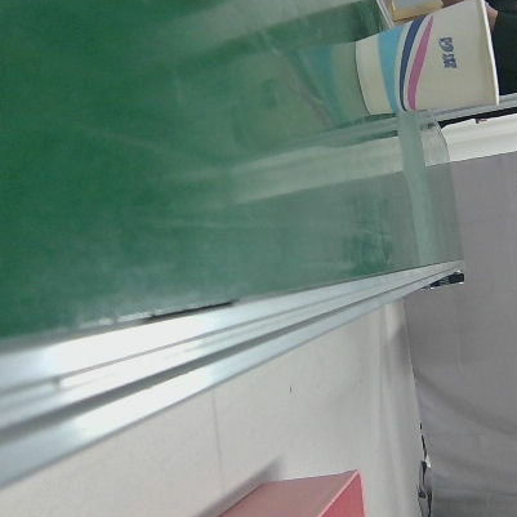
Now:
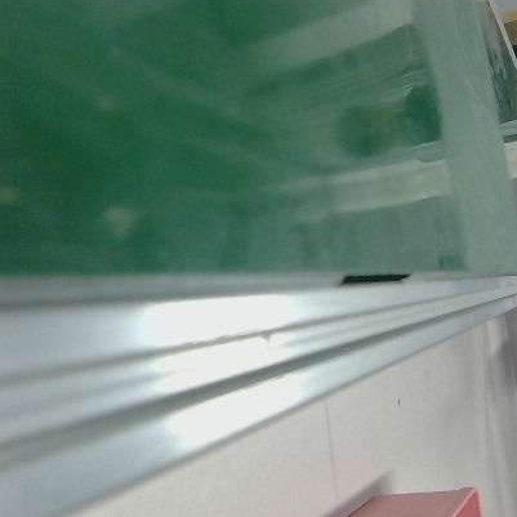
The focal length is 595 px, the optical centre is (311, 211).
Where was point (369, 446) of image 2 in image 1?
[259, 435]
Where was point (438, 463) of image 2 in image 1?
[331, 446]
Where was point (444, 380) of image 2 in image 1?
[338, 366]
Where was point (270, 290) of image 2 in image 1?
[58, 339]
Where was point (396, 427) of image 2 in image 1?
[288, 414]
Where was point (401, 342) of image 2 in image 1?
[229, 364]
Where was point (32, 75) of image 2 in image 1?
out of view
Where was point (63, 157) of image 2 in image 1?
out of view
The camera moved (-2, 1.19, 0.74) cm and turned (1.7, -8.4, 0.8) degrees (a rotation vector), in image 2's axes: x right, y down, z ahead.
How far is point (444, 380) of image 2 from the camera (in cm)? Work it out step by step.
Match in image 1: (338, 366)
Lens distortion: small
With the camera's turn undone = (338, 366) rotated by (-1.7, 8.4, -0.8) degrees = (430, 387)
Disparity in x = 430 - 444 = -14 px
Pixels from centre = 430 - 311 = 119 px
Depth = (focal length * move right - pixels from centre * move ahead) / disparity = (595 * (-2) - 119 * 0.74) / (-14) = (-1190 - 88.06) / (-14) = -1278.06 / (-14) = 91.3 cm
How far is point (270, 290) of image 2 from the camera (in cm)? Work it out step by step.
Match in image 1: (58, 339)
Lens distortion: small
With the camera's turn undone = (58, 339) rotated by (-1.7, 8.4, -0.8) degrees = (156, 354)
Disparity in x = 156 - 270 = -114 px
Pixels from centre = 156 - 311 = -155 px
Depth = (focal length * move right - pixels from centre * move ahead) / disparity = (595 * (-2) - (-155) * 0.74) / (-114) = (-1190 - (-114.7)) / (-114) = -1075.3 / (-114) = 9.4 cm
